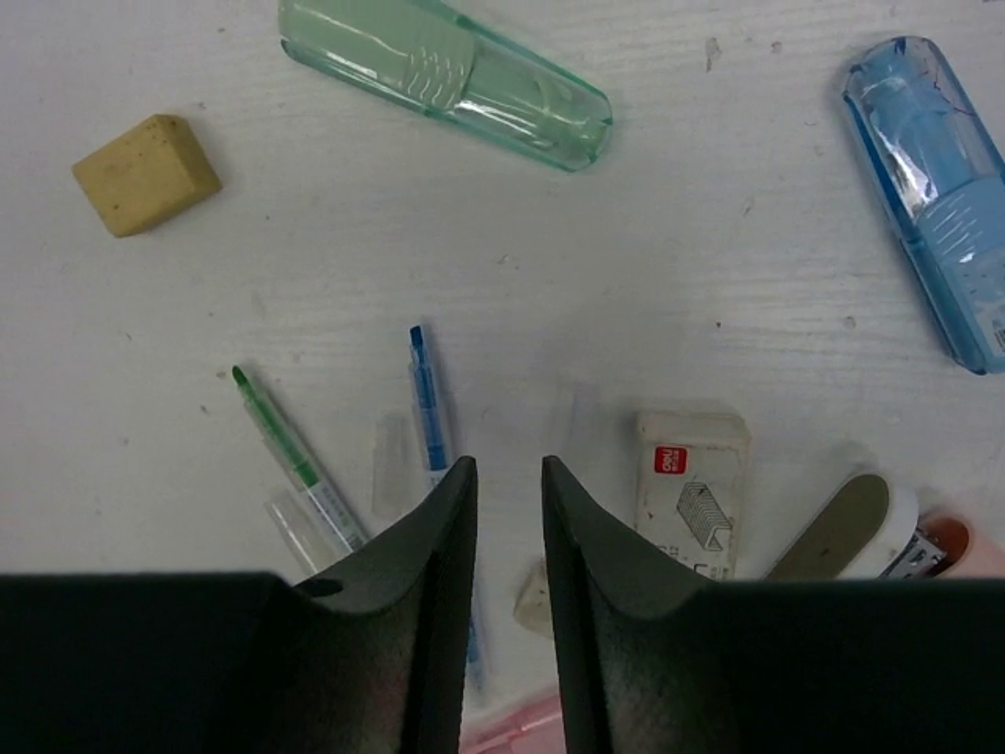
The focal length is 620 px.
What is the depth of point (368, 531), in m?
0.212
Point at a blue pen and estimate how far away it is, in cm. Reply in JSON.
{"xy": [431, 417], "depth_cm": 18.9}
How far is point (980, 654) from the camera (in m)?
0.031
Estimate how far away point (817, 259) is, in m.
0.160
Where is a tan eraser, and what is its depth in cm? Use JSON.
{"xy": [151, 173], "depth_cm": 16.7}
